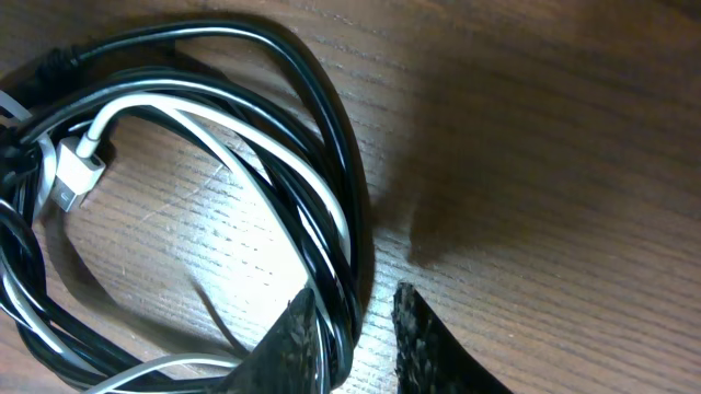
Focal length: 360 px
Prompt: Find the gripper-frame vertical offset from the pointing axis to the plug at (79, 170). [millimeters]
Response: up by 32 mm

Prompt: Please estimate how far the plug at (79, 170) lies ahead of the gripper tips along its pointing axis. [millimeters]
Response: roughly 31 mm

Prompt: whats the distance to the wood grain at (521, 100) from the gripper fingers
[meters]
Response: roughly 0.074 m

